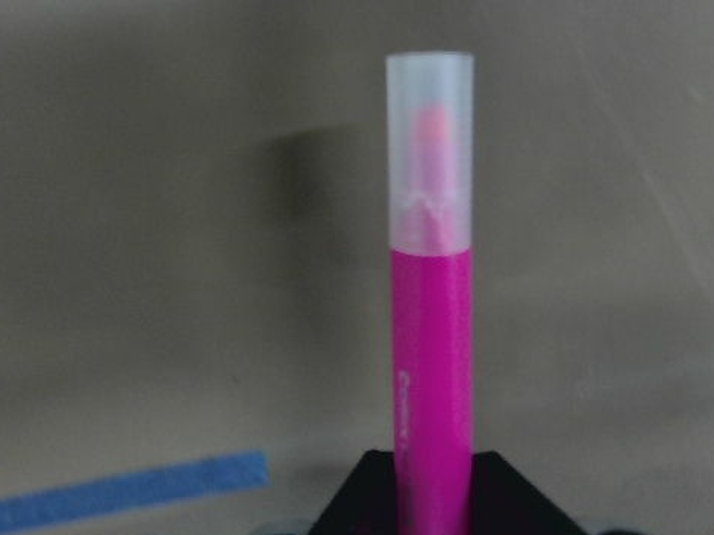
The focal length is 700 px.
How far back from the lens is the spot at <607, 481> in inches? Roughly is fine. 7 inches
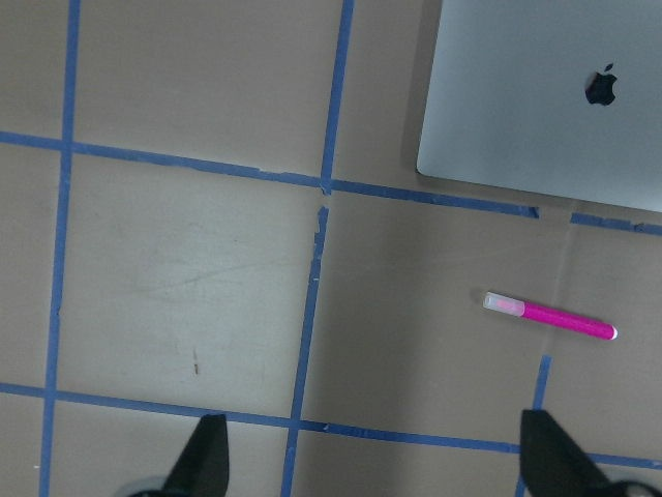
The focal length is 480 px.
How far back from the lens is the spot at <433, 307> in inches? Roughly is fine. 19 inches
